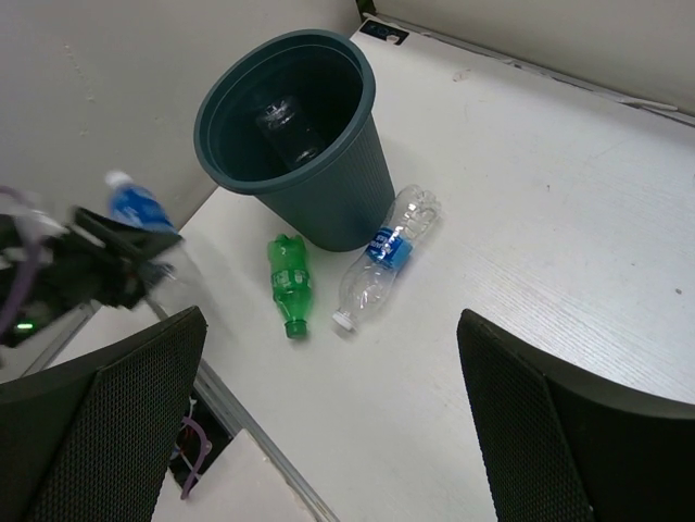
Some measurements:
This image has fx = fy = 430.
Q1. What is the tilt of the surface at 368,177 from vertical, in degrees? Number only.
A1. 8

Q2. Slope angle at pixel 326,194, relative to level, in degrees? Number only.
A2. 80

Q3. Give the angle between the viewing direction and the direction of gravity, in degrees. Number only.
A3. 30

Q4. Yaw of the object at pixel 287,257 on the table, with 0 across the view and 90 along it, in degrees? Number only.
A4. 80

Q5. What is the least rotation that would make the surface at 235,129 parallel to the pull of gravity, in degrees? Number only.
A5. 13

